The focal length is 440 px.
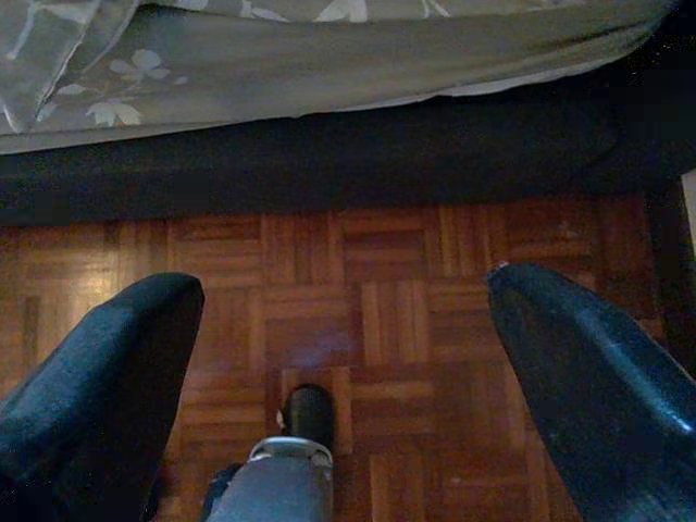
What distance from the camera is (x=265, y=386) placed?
67.1 cm

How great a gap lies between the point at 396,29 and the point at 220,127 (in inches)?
8.08

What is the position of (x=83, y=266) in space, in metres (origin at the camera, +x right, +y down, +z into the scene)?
(-0.420, 0.010, 0.695)

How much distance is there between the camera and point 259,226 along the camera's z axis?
68.8 centimetres

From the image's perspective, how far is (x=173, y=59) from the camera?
1.012 feet

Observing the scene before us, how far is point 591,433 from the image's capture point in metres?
0.069

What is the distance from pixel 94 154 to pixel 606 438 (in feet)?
1.628

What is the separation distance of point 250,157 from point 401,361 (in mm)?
386

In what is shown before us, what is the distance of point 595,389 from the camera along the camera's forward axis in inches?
2.62

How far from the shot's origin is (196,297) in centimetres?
9.9

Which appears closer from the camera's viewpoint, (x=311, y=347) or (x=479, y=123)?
(x=479, y=123)

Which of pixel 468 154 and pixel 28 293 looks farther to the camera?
pixel 28 293

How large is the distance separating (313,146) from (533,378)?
394mm

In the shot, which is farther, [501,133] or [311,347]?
[311,347]

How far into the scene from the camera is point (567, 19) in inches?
12.56

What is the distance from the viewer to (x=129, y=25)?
0.273 m

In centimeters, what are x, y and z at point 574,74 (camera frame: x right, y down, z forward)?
(20.9, -17.1, 39.8)

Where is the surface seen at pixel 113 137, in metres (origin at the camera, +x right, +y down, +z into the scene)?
(-0.224, -0.118, 0.418)

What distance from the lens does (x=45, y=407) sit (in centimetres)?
5.7

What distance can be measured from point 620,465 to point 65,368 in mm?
81

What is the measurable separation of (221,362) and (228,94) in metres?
0.442
